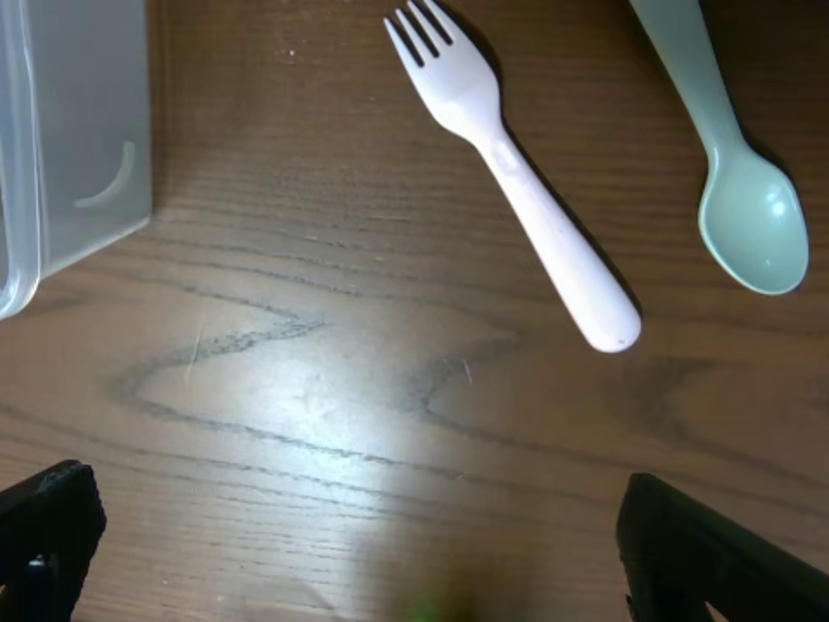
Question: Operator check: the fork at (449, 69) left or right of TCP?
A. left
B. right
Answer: B. right

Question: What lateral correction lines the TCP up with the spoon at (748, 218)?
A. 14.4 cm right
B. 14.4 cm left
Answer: A. 14.4 cm right

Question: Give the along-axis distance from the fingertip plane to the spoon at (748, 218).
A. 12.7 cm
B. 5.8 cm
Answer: A. 12.7 cm

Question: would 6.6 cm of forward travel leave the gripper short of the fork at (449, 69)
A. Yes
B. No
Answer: A. Yes

